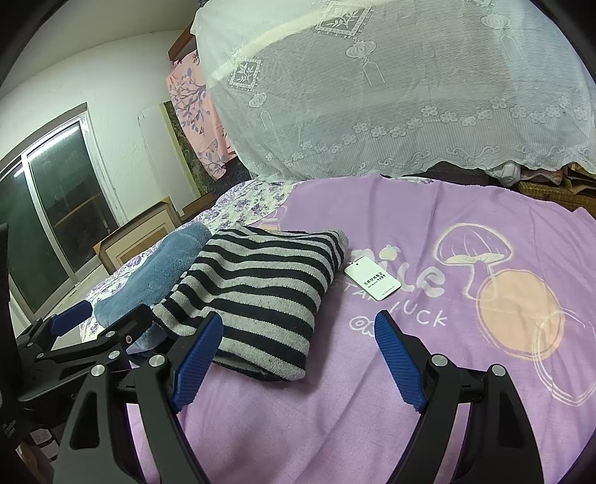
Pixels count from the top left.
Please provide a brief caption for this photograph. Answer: Robot grippers above folded fabrics
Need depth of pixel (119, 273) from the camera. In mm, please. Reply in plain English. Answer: In camera coordinates, pixel (119, 273) has a depth of 677 mm.
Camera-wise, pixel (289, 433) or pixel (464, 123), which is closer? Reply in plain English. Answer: Comparing pixel (289, 433) with pixel (464, 123), the nearer to the camera is pixel (289, 433).
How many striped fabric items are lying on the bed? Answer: There is one striped fabric item on the bed.
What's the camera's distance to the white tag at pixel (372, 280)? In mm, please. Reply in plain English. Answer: The white tag at pixel (372, 280) is at a depth of 323 mm.
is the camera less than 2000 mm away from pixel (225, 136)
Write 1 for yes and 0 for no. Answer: 1
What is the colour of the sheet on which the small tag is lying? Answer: Light purple
